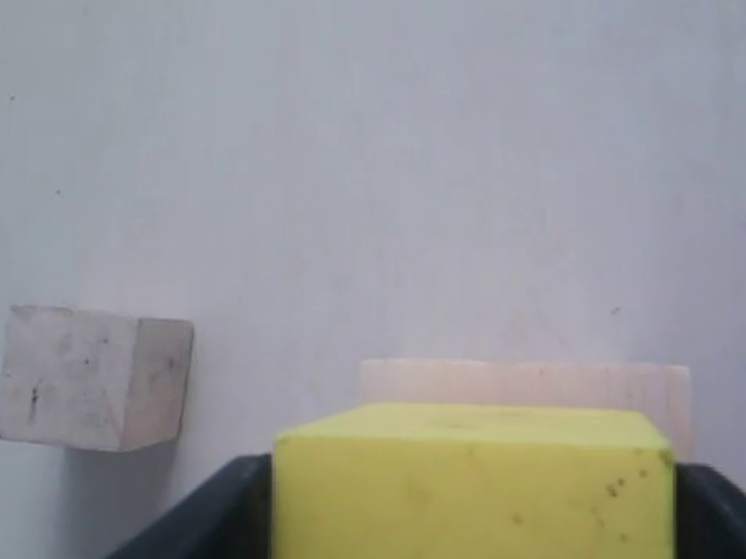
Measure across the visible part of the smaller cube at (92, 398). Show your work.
Physical size ~ 3.9 cm
Edges: (87, 449), (101, 313)
Apparent size = sqrt((101 - 87)**2 + (449 - 313)**2) = 137 px
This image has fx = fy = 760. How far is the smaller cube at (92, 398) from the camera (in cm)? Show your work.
Depth = focal length * physical size / apparent size = 760 * 3.9 / 137 = 21.6 cm
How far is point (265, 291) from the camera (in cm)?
26.2
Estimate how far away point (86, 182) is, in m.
0.265
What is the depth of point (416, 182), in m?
0.263
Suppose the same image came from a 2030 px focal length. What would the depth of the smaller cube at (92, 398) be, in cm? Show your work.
Depth = focal length * physical size / apparent size = 2030 * 3.9 / 137 = 57.8 cm
